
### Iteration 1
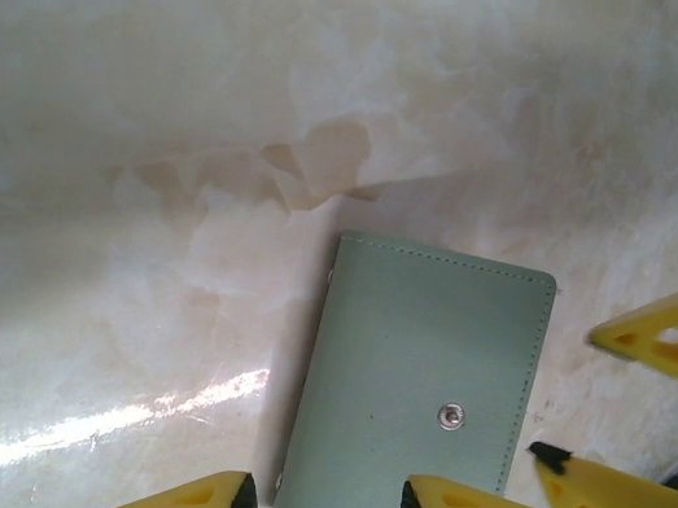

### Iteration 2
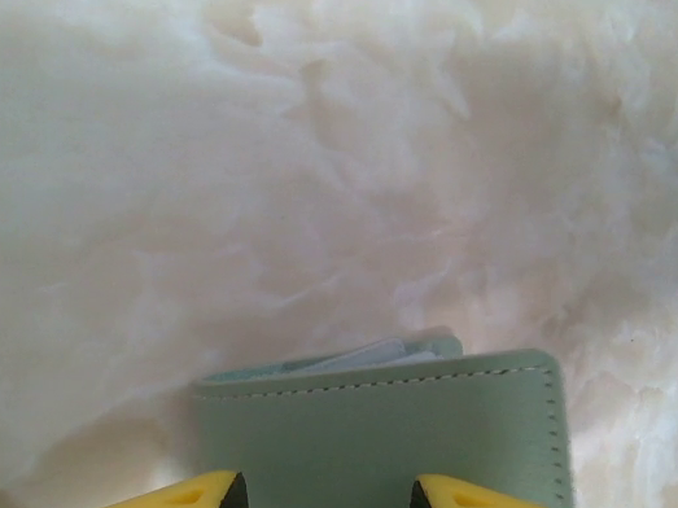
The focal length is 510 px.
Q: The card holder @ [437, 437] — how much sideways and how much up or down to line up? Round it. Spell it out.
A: Two centimetres to the right and one centimetre up.
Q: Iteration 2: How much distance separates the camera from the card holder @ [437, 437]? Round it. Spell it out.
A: Nine centimetres.
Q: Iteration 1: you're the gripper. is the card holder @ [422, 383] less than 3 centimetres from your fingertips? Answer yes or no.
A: No.
